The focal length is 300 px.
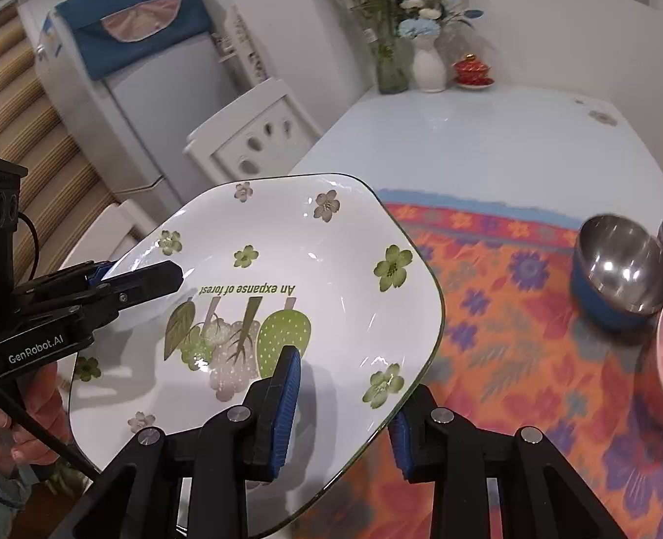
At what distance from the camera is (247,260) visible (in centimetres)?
17.1

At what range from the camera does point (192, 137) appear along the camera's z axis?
498 mm

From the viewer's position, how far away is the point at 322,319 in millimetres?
136

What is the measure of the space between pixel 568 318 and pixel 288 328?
26.5 cm

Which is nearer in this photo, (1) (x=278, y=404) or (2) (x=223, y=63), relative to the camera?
(1) (x=278, y=404)

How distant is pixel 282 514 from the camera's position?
7.4 centimetres

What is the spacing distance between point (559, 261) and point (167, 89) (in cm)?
114.4

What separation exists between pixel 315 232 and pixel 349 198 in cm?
2.6

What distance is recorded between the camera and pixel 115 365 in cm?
13.5

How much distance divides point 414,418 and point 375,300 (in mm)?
55

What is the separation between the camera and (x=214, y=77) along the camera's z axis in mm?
929

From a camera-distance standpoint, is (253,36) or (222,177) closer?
(222,177)

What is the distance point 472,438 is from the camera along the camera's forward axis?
6.3 cm

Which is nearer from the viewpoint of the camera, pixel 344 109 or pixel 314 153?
pixel 314 153

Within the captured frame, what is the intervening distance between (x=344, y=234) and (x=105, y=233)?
1.505 feet

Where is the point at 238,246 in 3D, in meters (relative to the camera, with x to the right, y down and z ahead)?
(-0.056, -0.014, 0.178)

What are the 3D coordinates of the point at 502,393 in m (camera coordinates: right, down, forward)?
(0.143, 0.103, 0.209)

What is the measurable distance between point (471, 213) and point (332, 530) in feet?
1.24

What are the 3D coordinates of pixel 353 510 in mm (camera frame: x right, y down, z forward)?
(17, 190, 183)

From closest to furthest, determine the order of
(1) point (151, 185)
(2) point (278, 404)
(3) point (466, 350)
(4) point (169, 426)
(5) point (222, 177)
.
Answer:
(2) point (278, 404)
(4) point (169, 426)
(3) point (466, 350)
(5) point (222, 177)
(1) point (151, 185)

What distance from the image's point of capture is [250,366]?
5.21 inches

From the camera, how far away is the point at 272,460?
2.49 inches

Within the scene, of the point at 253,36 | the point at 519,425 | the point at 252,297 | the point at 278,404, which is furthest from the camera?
the point at 253,36
